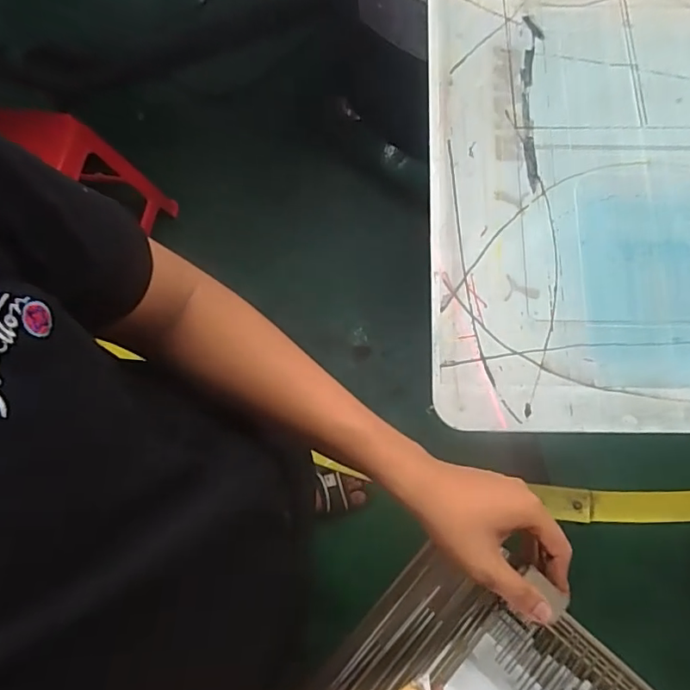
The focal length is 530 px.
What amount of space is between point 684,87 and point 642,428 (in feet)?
1.691

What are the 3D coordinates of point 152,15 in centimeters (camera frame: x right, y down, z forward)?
(-57.1, -100.9, 164.1)

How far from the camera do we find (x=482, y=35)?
2.509ft

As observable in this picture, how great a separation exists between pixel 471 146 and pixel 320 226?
125.6 centimetres

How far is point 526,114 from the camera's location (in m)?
0.720

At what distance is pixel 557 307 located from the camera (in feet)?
2.088

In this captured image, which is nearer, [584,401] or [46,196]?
[46,196]

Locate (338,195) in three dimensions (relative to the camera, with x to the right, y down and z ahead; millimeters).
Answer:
(-7, -537, 1869)

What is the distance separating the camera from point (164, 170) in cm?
183.6

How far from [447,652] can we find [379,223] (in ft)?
5.210

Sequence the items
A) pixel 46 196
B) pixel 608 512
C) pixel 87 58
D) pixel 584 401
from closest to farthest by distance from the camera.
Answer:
pixel 46 196
pixel 584 401
pixel 608 512
pixel 87 58

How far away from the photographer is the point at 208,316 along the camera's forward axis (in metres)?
0.408

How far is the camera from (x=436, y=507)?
0.389 metres

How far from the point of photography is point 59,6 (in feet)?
5.104

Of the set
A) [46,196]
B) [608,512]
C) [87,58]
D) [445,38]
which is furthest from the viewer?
[87,58]

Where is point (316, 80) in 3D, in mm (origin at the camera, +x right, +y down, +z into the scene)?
(-77, -842, 1655)

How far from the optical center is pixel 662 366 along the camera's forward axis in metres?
0.600

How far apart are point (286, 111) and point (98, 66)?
0.569m

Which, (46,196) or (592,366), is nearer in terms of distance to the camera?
(46,196)

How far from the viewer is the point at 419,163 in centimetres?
172.5

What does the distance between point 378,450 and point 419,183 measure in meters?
1.533

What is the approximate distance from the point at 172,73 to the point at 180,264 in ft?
5.187

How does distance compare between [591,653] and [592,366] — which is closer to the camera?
[591,653]
